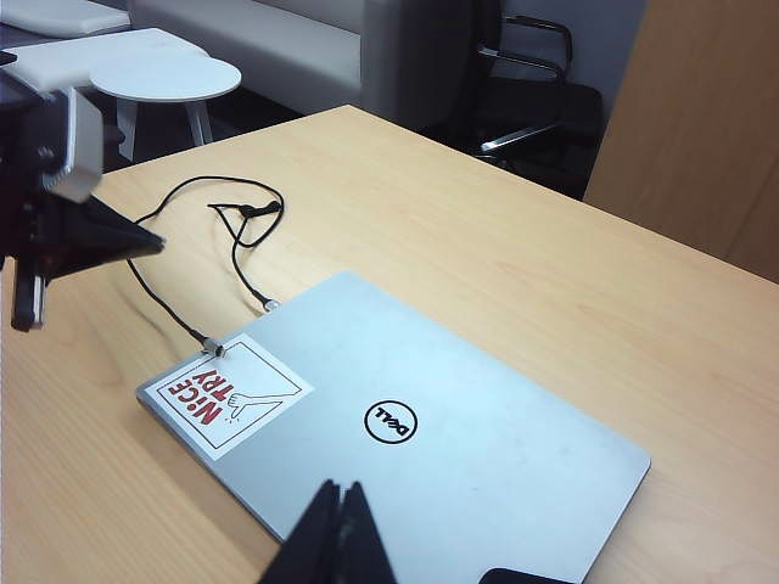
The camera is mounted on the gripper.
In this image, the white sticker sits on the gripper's left.
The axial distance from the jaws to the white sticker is 25 centimeters.
